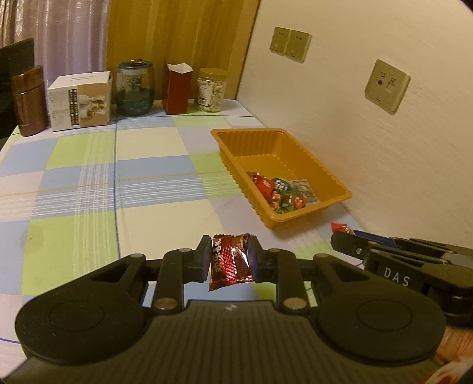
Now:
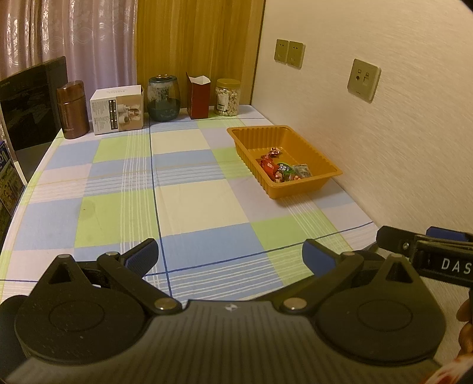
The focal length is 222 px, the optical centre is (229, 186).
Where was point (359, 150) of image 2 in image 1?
[373, 169]
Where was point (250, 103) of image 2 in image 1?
[235, 98]
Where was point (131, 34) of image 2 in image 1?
[108, 16]
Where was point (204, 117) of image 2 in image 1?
[181, 112]
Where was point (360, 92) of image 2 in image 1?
[381, 100]
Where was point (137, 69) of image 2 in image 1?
[107, 53]
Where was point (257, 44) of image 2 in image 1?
[250, 30]
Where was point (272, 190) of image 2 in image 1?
[272, 221]
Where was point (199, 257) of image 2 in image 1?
hidden
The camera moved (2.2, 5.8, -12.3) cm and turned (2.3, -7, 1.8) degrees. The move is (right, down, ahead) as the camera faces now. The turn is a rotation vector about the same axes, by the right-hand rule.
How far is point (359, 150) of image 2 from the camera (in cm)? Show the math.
In image 1: (373, 169)
Lens distortion: too large to triangulate
Depth ≈ 47.8 cm
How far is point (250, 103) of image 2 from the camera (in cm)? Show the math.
In image 1: (235, 98)
Lens distortion: too large to triangulate
Depth ≈ 98.5 cm
